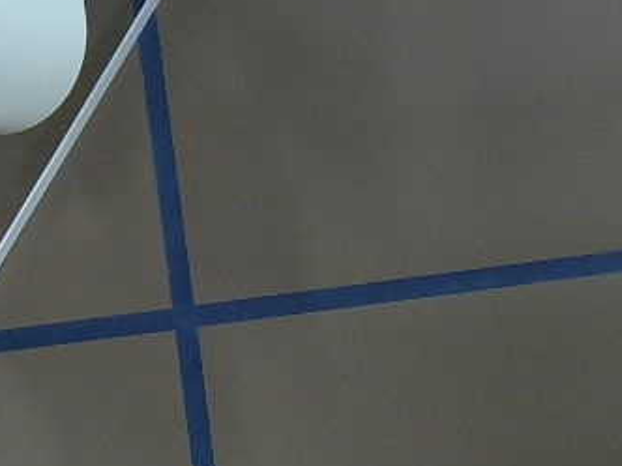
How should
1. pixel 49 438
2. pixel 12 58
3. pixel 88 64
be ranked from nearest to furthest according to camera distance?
pixel 12 58, pixel 49 438, pixel 88 64

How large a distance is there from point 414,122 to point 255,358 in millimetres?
128

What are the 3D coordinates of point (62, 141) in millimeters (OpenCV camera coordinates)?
(-109, -41, 379)

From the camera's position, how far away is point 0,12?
10.53 inches

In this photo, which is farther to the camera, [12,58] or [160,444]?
[160,444]

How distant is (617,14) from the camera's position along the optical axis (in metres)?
0.424

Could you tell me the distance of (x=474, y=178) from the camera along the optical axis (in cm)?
40.6

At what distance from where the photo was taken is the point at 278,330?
0.386 m

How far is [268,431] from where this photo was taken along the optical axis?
379mm

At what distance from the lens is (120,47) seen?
38.7cm

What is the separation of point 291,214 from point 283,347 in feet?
0.196

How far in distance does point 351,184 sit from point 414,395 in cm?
9.8

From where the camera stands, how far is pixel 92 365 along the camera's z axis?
37.5 centimetres

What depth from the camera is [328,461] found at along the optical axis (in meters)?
0.380

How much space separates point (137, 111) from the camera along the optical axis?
1.291ft

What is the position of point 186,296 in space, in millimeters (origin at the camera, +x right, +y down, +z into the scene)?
(-55, 28, 384)

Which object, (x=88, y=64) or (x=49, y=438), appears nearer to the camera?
(x=49, y=438)

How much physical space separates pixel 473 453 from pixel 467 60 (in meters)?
0.176

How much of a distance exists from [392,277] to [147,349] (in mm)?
114

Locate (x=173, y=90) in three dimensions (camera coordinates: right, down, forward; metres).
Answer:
(-0.062, -0.065, 0.397)

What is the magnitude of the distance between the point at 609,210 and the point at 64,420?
26.0cm

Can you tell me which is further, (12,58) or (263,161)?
(263,161)

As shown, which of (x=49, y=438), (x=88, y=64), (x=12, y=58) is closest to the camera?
(x=12, y=58)
